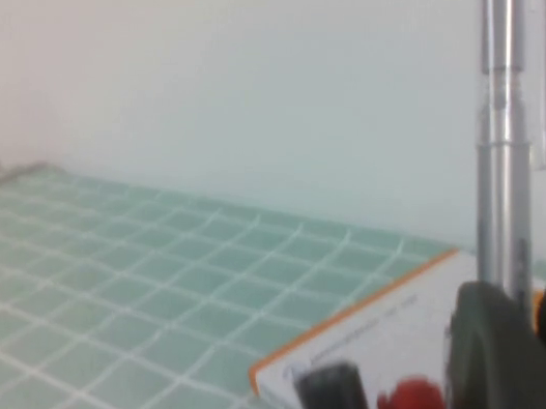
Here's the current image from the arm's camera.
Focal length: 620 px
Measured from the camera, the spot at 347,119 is 50.0 centimeters away.
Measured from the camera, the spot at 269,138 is 55.3 centimeters away.
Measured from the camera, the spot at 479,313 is 10.0 centimeters away.
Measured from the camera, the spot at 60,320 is 47.0 centimeters away.
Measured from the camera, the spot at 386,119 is 48.1 centimeters away.
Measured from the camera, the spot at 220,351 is 40.8 centimeters away.
